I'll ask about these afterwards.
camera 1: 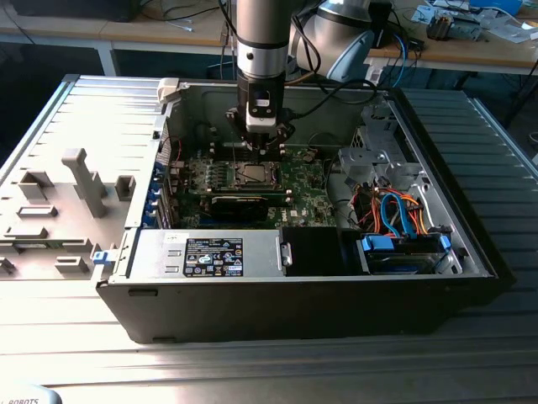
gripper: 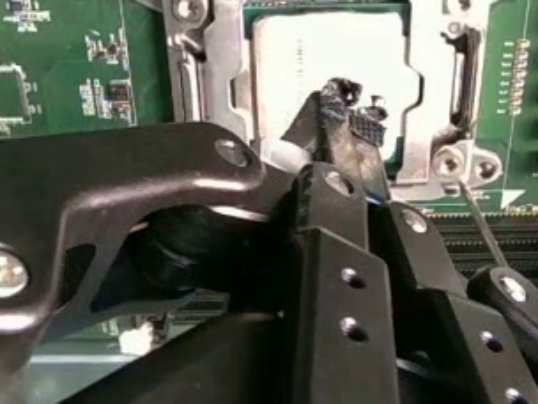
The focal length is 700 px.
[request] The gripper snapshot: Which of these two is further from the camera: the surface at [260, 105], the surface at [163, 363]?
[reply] the surface at [260, 105]
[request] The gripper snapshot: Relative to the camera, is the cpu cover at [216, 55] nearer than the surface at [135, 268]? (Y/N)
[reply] N
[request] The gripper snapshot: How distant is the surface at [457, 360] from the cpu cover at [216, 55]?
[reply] approx. 4.5 in
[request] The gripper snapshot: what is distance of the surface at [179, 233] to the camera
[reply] approx. 4.4 in
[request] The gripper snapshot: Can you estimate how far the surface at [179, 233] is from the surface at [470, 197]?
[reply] approx. 4.7 in
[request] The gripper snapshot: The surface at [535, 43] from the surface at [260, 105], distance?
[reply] approx. 3.0 in
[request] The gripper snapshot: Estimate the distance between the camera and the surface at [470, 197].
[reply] approx. 8.1 in
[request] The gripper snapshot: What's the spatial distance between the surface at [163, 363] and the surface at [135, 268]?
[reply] approx. 1.4 in
